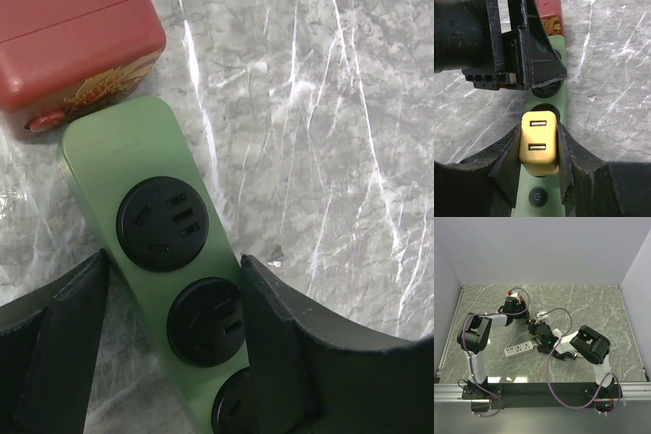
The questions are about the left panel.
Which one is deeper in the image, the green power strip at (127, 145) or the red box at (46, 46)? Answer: the green power strip
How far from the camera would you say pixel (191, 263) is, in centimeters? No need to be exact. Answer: 13 cm
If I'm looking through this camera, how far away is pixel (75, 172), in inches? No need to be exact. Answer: 5 in
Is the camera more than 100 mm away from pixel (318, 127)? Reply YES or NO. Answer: YES
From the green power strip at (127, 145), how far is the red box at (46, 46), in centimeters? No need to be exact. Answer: 4 cm
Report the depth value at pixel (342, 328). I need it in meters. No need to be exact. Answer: 0.08 m
